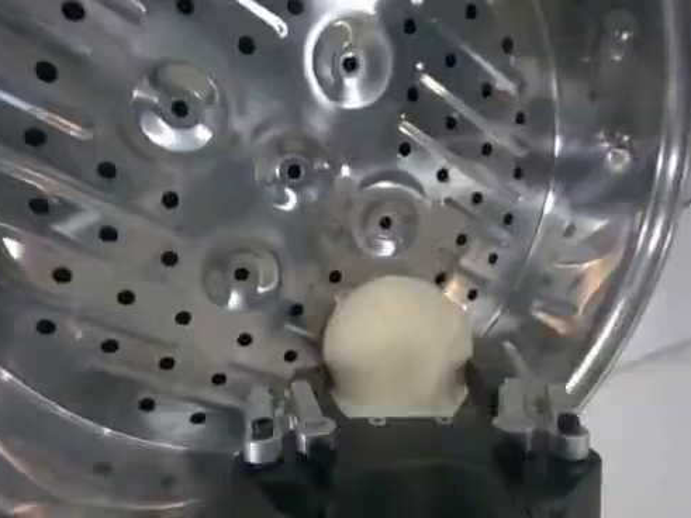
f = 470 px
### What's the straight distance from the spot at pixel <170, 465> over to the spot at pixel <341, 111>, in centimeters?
It comes to 18.4cm.

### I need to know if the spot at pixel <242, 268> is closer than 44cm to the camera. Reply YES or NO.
YES.

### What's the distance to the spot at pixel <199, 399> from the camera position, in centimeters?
Estimated at 23.0cm.

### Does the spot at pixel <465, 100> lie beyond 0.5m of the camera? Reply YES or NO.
NO.

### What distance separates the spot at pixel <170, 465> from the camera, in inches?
It's 9.0in away.

